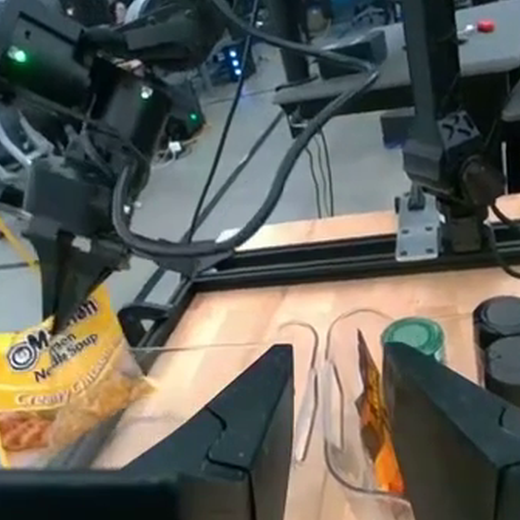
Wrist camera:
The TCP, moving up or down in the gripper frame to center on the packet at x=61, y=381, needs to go 16.0 cm down.
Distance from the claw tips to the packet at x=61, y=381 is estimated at 34.6 cm.
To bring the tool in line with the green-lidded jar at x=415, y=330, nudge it right.
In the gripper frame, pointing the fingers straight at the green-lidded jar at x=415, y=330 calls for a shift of 8.1 cm right and 10.7 cm down.
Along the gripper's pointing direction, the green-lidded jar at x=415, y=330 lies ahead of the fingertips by 22.6 cm.
